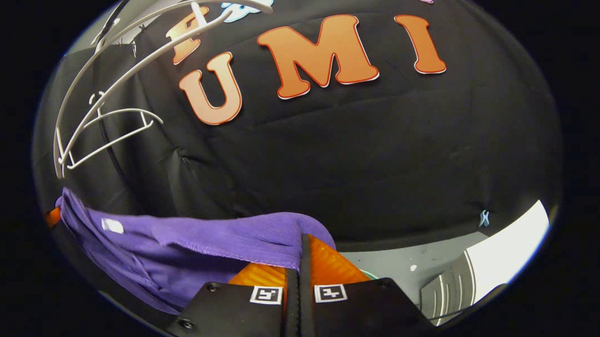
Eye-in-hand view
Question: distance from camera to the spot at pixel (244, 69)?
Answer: approximately 53.7 centimetres

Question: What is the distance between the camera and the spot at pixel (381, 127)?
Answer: approximately 57.0 centimetres

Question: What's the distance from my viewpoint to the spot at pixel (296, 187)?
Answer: approximately 79.5 centimetres

